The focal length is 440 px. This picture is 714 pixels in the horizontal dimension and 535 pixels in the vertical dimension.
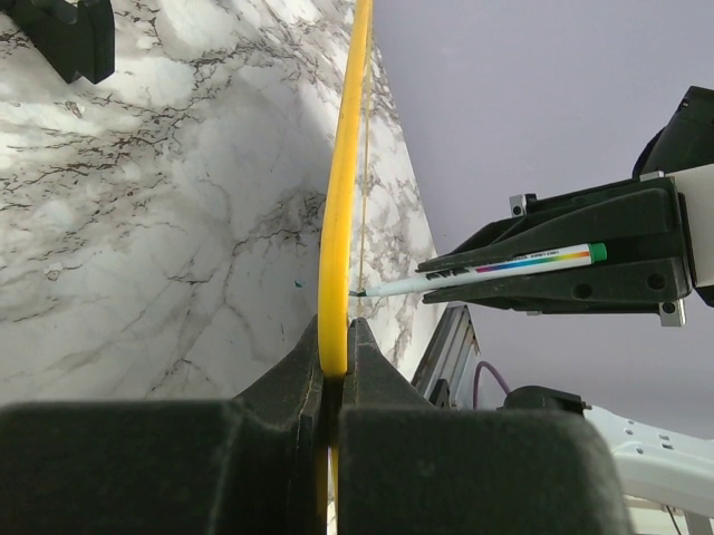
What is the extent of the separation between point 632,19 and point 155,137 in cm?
58.3

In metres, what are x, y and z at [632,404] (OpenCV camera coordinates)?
(0.436, 0.210, 0.693)

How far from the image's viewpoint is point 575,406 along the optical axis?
418mm

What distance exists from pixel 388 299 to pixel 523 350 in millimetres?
385

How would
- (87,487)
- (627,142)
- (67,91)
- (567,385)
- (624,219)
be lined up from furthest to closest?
(567,385) → (627,142) → (624,219) → (67,91) → (87,487)

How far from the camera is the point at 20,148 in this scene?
153mm

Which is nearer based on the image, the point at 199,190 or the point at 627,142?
the point at 199,190

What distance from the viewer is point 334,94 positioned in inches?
16.55

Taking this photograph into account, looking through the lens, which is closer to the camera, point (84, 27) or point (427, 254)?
point (84, 27)

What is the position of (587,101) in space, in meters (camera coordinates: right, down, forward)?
(0.297, -0.223, 0.565)

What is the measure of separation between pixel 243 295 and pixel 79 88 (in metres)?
0.123

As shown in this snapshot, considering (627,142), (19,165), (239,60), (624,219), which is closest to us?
(19,165)

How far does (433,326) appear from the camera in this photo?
567mm

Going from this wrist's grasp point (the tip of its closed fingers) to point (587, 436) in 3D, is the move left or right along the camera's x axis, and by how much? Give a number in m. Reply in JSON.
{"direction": "right", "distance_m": 0.023}

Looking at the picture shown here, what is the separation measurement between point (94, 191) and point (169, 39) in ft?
0.350

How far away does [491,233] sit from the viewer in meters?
0.270

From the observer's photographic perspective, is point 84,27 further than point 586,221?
No

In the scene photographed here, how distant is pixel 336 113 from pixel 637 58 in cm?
39.9

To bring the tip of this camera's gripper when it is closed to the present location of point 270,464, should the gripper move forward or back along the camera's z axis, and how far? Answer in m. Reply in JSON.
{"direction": "back", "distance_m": 0.102}

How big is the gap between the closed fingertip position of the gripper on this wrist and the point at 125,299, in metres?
0.095

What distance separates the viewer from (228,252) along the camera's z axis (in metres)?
0.241

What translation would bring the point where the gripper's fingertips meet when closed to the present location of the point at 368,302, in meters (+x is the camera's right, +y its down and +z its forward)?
(0.014, 0.008, 0.248)

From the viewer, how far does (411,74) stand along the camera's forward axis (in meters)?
0.624

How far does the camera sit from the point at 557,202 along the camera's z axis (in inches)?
10.47

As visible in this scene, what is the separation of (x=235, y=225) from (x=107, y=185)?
7.8cm

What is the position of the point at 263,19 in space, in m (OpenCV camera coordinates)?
(-0.072, -0.191, 0.326)

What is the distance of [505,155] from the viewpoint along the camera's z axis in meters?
0.619
